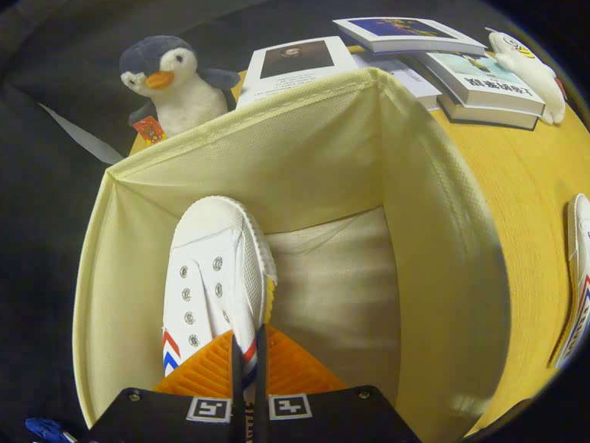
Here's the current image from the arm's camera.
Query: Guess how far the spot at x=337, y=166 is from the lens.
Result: 17.2cm, roughly.
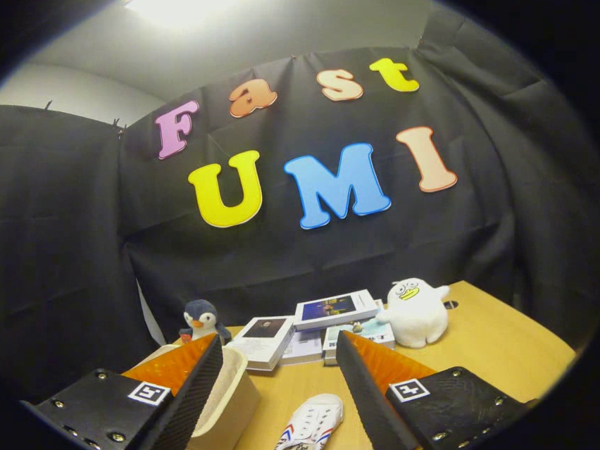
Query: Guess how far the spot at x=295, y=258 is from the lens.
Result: 90.0cm, roughly.
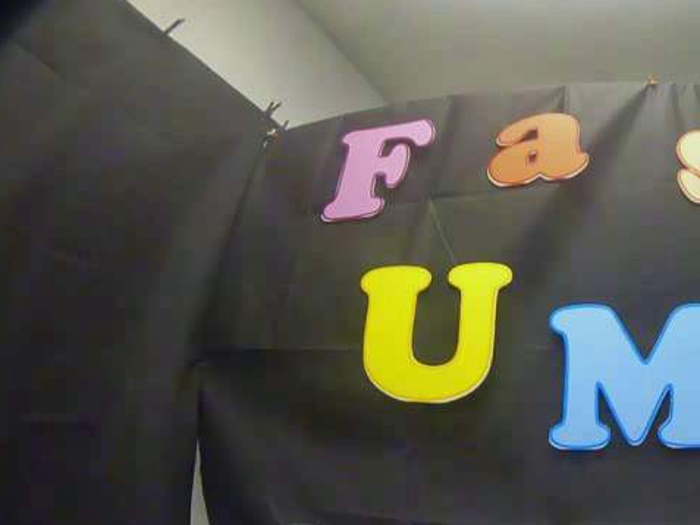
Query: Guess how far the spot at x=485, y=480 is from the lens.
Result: 81.2cm, roughly.
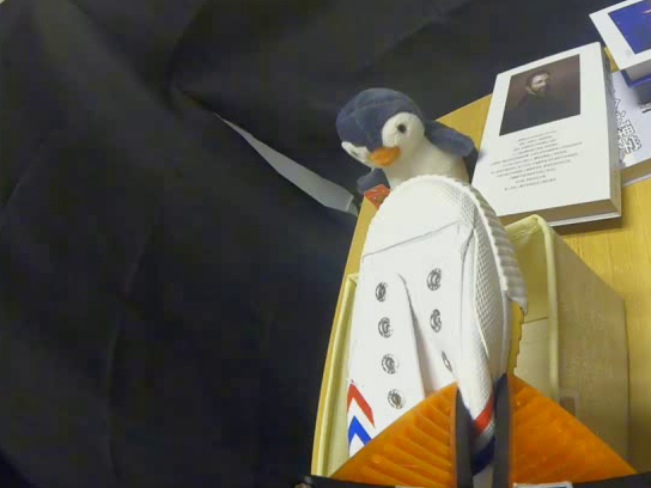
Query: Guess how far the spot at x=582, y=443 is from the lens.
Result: 7.7cm, roughly.
